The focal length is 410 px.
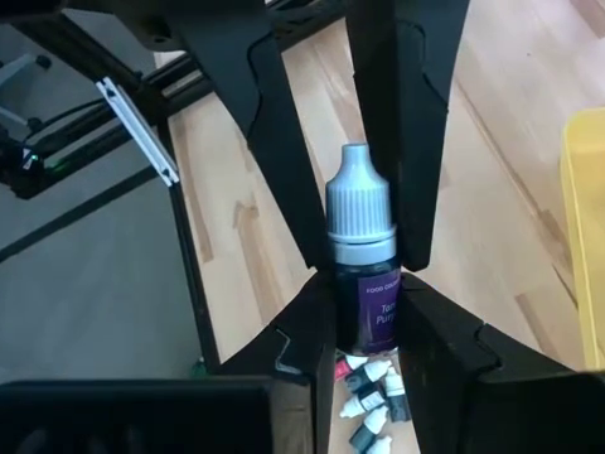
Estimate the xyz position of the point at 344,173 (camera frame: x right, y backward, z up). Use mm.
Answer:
(9, -87, 11)

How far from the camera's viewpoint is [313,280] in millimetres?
99

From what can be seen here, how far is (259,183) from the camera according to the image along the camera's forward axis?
51.9 centimetres

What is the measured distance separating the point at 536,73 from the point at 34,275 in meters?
2.071

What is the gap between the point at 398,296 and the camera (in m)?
0.094

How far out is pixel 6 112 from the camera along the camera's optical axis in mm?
2187

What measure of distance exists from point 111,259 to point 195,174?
1.335m

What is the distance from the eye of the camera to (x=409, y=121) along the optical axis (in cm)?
8.2

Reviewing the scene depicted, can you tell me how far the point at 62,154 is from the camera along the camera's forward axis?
2.180 feet

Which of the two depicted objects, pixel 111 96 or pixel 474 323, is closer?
pixel 474 323

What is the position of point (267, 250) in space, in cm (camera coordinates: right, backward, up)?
(-4.0, -48.8, -2.7)

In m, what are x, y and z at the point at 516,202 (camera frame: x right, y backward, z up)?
(0.213, -0.391, 0.025)

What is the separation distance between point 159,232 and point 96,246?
0.324 m

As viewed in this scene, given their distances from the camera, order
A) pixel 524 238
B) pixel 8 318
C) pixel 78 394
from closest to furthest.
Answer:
pixel 78 394
pixel 524 238
pixel 8 318

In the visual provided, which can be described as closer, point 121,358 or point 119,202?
point 121,358

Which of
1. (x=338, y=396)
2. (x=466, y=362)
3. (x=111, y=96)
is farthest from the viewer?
(x=111, y=96)

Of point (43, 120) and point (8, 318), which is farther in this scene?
point (43, 120)

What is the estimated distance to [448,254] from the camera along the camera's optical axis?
40.5 cm

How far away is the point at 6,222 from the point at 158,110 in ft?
6.240

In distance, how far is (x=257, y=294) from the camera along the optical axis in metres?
0.478

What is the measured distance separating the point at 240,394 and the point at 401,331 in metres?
0.068

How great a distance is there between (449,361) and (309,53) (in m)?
0.539

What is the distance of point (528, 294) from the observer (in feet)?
1.200
